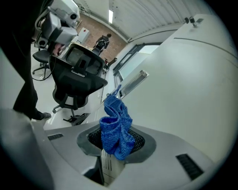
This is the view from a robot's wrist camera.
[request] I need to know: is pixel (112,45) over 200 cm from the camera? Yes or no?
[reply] yes
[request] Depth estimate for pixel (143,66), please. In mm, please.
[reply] It's 164 mm away.
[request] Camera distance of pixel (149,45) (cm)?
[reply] Depth: 163 cm.
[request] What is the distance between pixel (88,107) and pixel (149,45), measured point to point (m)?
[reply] I get 2.98 m.
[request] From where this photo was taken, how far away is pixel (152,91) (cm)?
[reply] Roughly 10 cm from the viewpoint.
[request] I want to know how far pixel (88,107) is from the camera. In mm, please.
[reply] Depth: 1240 mm.
